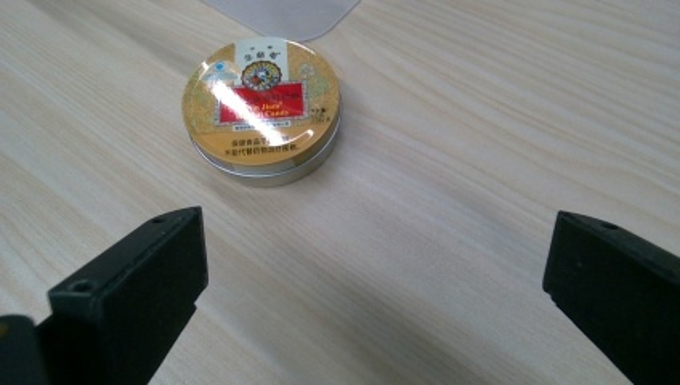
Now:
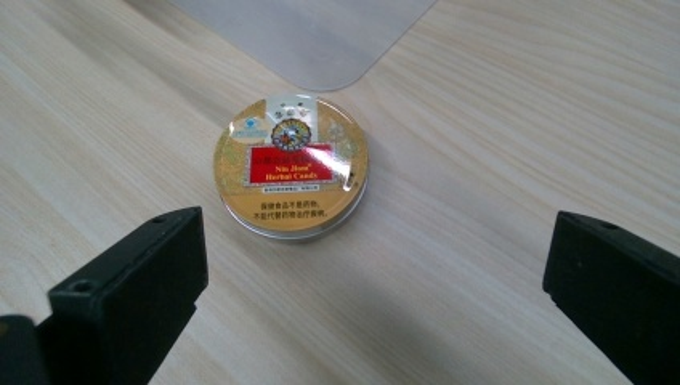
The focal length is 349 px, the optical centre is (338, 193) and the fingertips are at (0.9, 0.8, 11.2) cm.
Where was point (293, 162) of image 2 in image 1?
[264, 101]
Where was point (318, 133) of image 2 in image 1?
[288, 73]
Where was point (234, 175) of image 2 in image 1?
[204, 116]
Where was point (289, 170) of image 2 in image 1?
[260, 109]
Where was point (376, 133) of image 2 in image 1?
[349, 79]
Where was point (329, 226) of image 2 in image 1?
[303, 163]
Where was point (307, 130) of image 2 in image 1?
[277, 71]
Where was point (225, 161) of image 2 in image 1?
[194, 103]
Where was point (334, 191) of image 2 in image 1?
[306, 126]
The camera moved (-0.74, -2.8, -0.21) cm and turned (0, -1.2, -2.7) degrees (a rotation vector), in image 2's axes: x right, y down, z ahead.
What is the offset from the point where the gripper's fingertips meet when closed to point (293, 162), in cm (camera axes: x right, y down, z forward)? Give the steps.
Match in image 1: (264, 101)
Lens distortion: small
With the camera's turn undone = (264, 101) rotated by (0, 1.2, 2.7) degrees = (276, 98)
Disparity in y = 98 - 162 = -64 px
Pixels from centre = 98 - 193 = -95 px
Depth = (focal length * move down - pixels from centre * move ahead) / disparity = (349 * (-2.8) - (-95) * (-0.21)) / (-64) = (-977.2 - 19.95) / (-64) = -997.15 / (-64) = 15.6 cm
Right of the camera = (x - centre x) * depth / focal length = (293 - 338) * 15.6 / 349 = -2.0 cm
Down from the camera = (y - centre y) * depth / focal length = (162 - 193) * 15.6 / 349 = -1.4 cm
Offset = (right, down, depth) - fingertips = (-2.0, -1.4, 15.6) - (0.9, 0.8, 11.2) = (-2.9, -2.2, 4.4) cm
Would the fingertips close on that exact spot? no
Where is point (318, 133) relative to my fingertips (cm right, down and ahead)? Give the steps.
Match in image 1: (288, 73)
Lens distortion: small
With the camera's turn undone = (288, 73) rotated by (0, 1.2, 2.7) degrees = (301, 71)
Disparity in y = 71 - 133 = -62 px
Pixels from centre = 71 - 193 = -122 px
Depth = (focal length * move down - pixels from centre * move ahead) / disparity = (349 * (-2.8) - (-122) * (-0.21)) / (-62) = (-977.2 - 25.62) / (-62) = -1002.82 / (-62) = 16.2 cm
Right of the camera = (x - centre x) * depth / focal length = (318 - 338) * 16.2 / 349 = -0.9 cm
Down from the camera = (y - centre y) * depth / focal length = (133 - 193) * 16.2 / 349 = -2.8 cm
Offset = (right, down, depth) - fingertips = (-0.9, -2.8, 16.2) - (0.9, 0.8, 11.2) = (-1.8, -3.6, 5.0) cm
Would the fingertips close on that exact spot? no
